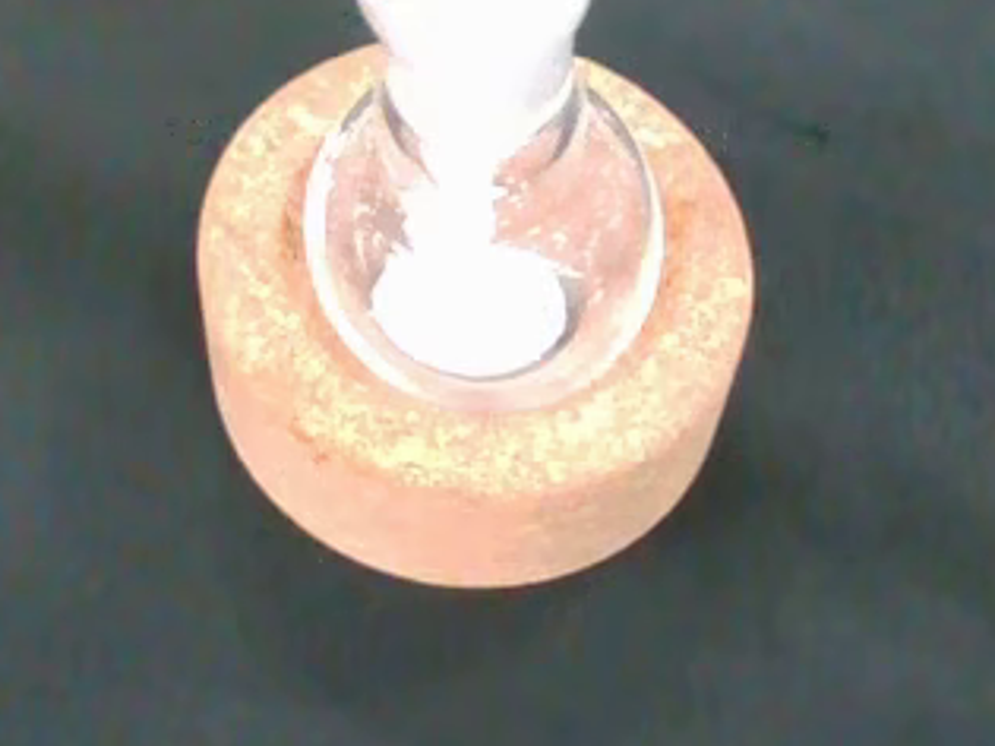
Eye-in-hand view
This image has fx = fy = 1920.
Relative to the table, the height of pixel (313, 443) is 26mm.
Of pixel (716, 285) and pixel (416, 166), pixel (716, 285) is lower.
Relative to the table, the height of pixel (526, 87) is 72mm.
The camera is 259mm above the table.
